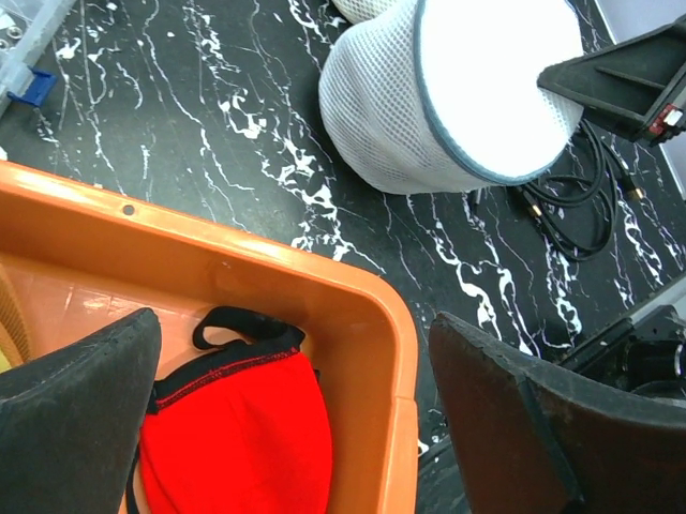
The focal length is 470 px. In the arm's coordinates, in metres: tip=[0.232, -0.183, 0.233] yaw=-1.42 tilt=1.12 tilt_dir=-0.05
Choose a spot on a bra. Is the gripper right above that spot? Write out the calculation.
Bra: pixel (251, 428)
Where the gripper would land: (192, 338)
Offset right in the picture ≈ 0.036 m
Offset up in the picture ≈ -0.060 m
Picture right, in the arm's axes = (cos(yaw), sin(yaw)) = (cos(-1.42), sin(-1.42)) = (0.150, -0.989)
Picture up, in the arm's axes = (-sin(yaw), cos(yaw)) = (0.989, 0.150)
Move = offset right × picture right + offset up × picture up = 0.036 × (0.150, -0.989) + (-0.060) × (0.989, 0.150) = (-0.054, -0.045) m
New position = tip + move = (0.232, -0.183) + (-0.054, -0.045) = (0.178, -0.228) m
Length of the move = √((-0.054)² + (-0.045)²) = 0.070 m
Lined up (within 0.02 m)? 0.070 ≥ 0.02, so no
